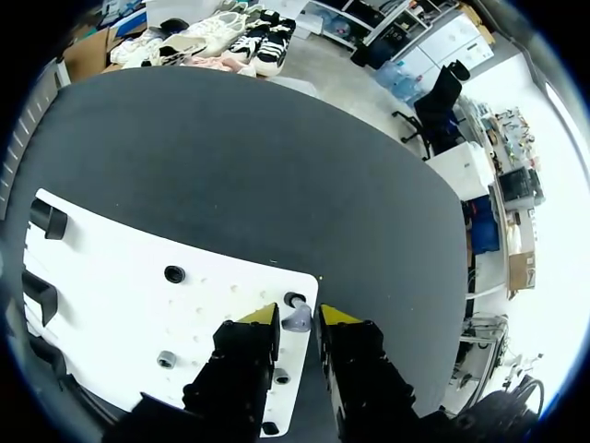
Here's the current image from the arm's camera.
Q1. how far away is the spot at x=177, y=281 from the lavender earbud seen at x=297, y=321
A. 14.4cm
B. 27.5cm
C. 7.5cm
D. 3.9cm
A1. C

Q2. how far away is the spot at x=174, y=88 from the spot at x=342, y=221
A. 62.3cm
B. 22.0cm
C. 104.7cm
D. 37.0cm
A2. B

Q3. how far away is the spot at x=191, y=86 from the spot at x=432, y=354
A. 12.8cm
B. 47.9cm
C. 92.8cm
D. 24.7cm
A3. B

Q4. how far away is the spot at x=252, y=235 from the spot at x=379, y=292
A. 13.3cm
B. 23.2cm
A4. A

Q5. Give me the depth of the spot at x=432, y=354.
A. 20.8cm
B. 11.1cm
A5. A

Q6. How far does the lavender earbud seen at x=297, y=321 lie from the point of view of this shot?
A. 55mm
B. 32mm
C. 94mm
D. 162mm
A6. C

